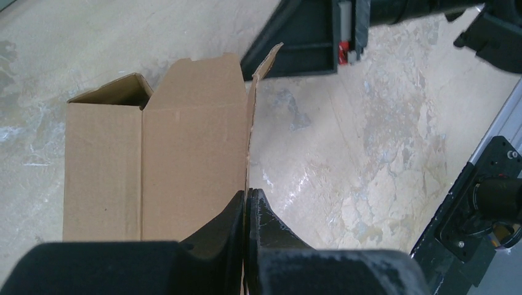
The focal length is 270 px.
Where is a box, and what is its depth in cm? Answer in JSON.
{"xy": [156, 145], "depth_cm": 19.3}
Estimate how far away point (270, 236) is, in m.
0.082
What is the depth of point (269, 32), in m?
0.203
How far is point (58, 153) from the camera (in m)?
0.263
